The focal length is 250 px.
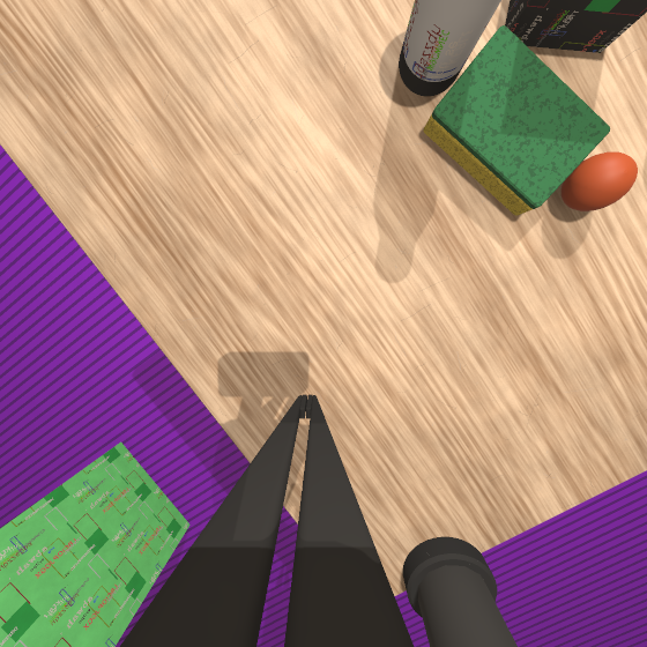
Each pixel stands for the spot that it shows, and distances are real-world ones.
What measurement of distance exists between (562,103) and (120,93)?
0.36 meters

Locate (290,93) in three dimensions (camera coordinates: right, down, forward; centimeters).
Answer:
(-2.8, -19.6, 21.4)

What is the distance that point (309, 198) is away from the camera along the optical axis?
22.5 cm

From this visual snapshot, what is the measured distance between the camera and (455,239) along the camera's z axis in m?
0.22

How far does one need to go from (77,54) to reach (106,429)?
1630mm

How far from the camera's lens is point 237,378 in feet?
0.83

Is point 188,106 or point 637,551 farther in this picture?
point 637,551

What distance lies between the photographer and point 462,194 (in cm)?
21.8

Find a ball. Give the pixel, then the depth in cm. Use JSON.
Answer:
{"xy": [599, 181], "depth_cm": 18.0}

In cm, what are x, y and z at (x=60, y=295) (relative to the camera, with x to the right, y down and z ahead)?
(-127.5, -13.7, 121.8)

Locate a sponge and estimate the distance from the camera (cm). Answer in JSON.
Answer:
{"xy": [514, 124], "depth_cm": 18.6}

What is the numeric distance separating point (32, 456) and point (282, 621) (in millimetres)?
1658

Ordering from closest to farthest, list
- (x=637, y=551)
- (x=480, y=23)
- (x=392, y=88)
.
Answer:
(x=480, y=23), (x=392, y=88), (x=637, y=551)

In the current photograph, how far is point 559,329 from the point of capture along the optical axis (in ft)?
0.76

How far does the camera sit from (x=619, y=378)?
23.4 cm

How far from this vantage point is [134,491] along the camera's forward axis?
4.052ft

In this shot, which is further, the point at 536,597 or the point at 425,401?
the point at 536,597

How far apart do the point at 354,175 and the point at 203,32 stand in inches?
6.71

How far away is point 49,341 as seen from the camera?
4.123 feet
